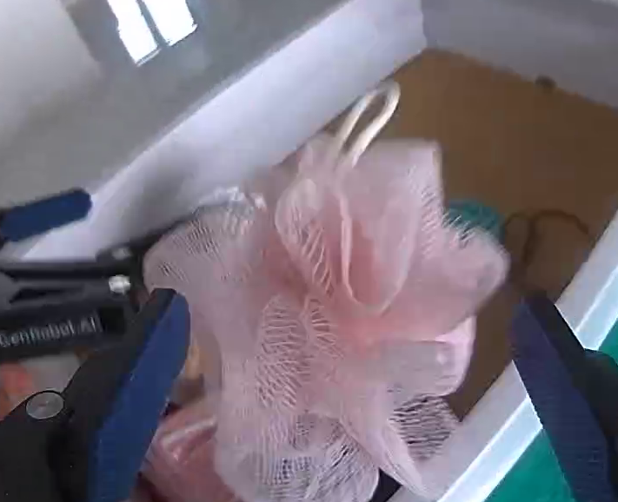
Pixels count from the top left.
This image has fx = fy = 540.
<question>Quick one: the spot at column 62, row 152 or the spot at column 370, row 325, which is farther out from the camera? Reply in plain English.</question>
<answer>the spot at column 62, row 152</answer>
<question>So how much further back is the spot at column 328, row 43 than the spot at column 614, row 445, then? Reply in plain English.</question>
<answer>That's about 14.7 in.</answer>
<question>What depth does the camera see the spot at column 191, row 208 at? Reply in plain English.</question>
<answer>Maybe 17.4 in.</answer>
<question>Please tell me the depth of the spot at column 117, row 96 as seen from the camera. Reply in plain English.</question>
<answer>I'd say 74.8 in.</answer>
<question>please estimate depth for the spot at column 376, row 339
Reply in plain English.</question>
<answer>Maybe 7.4 in.</answer>
